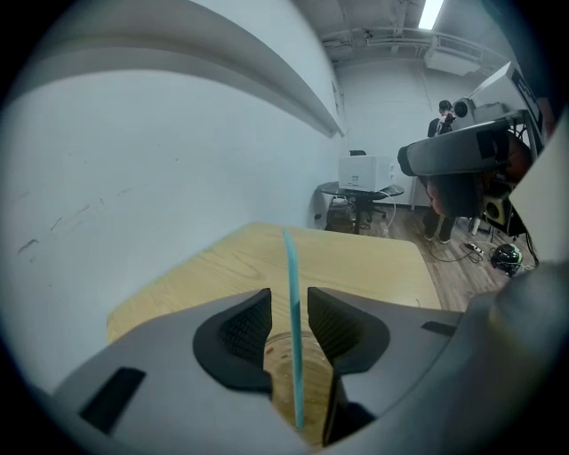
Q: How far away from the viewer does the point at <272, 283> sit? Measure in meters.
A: 0.261 m
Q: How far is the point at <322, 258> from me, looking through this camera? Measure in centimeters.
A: 31.7 cm
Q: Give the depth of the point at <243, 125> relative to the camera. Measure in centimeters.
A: 46.7 cm
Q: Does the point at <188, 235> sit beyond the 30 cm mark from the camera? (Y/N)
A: Y
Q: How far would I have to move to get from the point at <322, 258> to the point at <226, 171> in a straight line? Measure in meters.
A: 0.434 m
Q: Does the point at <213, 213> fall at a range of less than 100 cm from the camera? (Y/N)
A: Y
